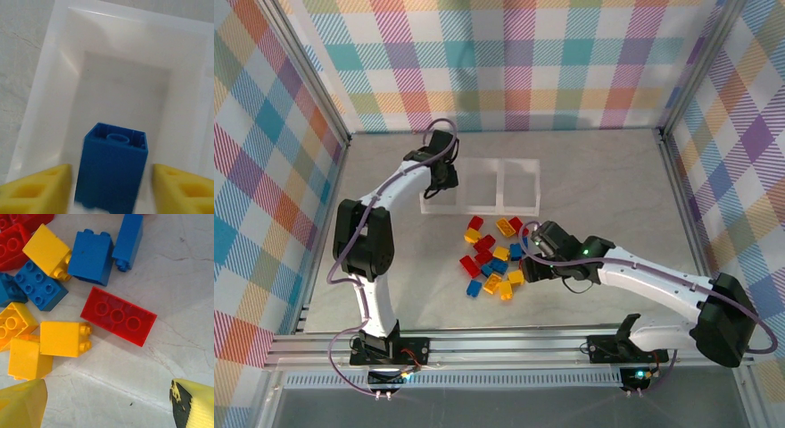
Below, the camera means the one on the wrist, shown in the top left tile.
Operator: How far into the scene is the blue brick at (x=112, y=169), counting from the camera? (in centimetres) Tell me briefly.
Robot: 8.5 cm or so.
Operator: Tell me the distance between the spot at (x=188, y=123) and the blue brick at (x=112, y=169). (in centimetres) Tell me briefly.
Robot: roughly 6.6 cm
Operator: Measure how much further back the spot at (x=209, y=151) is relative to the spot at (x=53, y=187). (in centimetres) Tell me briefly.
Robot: Something like 4.4 cm.
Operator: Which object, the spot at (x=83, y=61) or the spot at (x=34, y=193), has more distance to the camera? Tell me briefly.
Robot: It would be the spot at (x=83, y=61).
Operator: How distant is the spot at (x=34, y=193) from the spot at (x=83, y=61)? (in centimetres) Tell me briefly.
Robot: Just about 14.7 cm.
